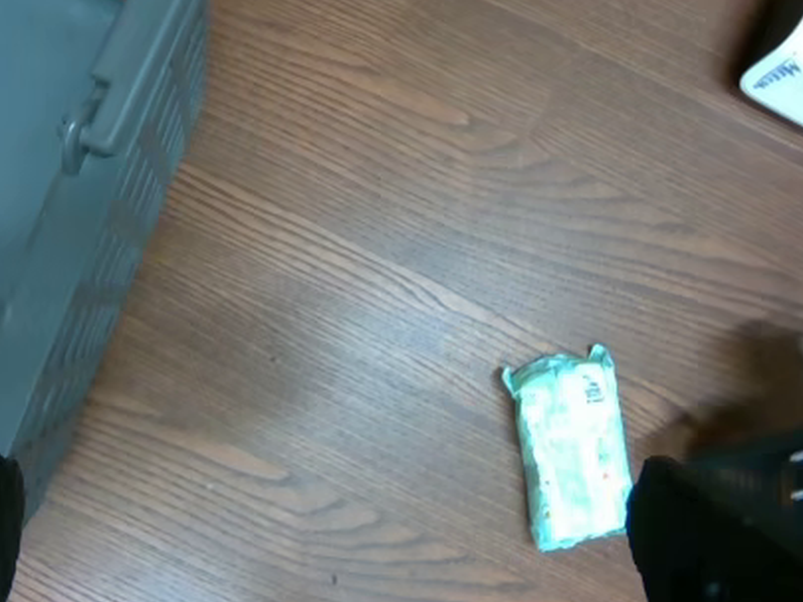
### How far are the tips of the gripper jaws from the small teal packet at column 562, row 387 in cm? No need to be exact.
Approx. 37 cm

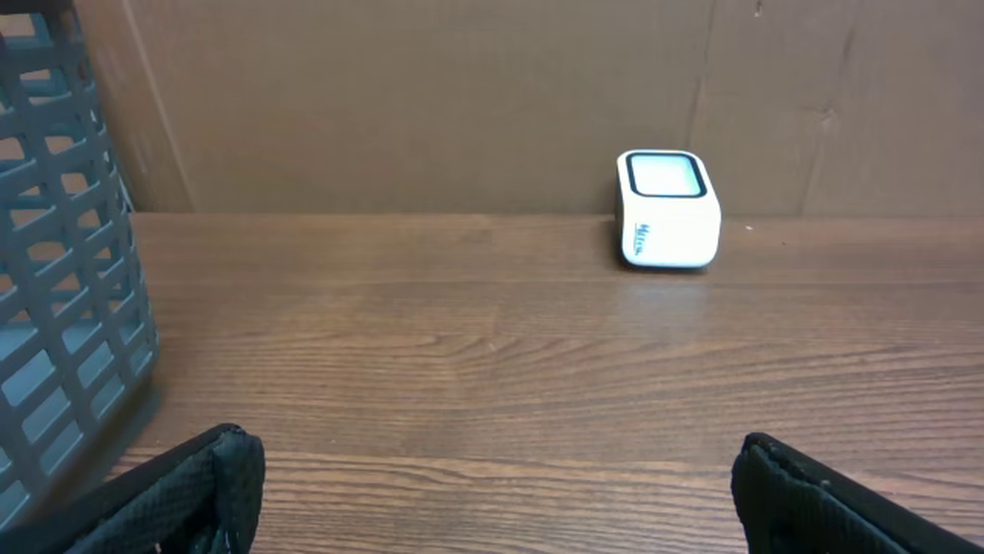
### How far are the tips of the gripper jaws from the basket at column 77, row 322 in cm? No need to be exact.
Approx. 27 cm

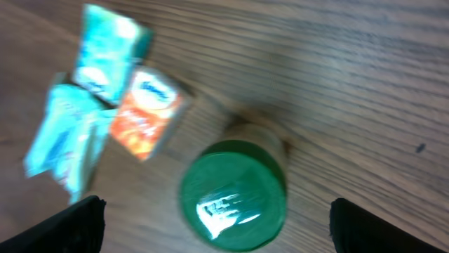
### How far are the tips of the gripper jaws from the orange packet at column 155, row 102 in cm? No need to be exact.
Approx. 12 cm

